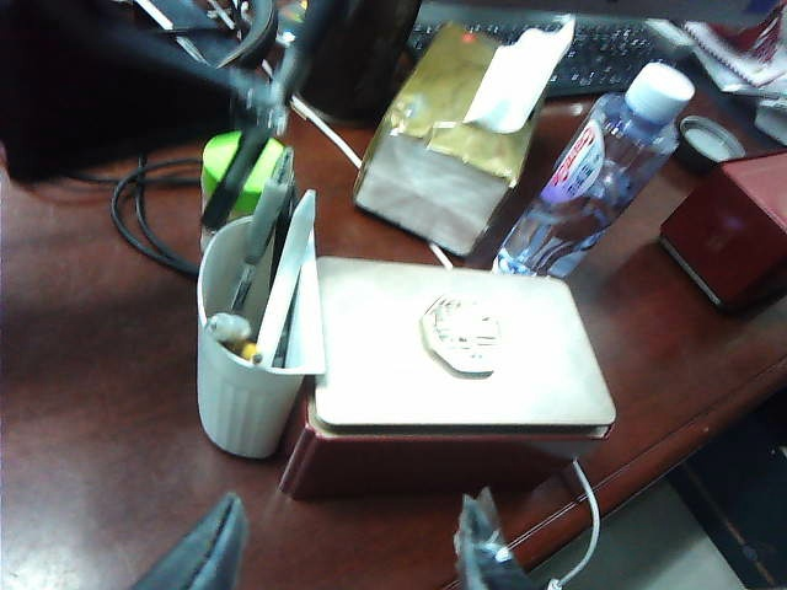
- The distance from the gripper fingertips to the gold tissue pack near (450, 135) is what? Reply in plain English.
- Right now, the gold tissue pack near (450, 135) is 0.327 m from the gripper tips.
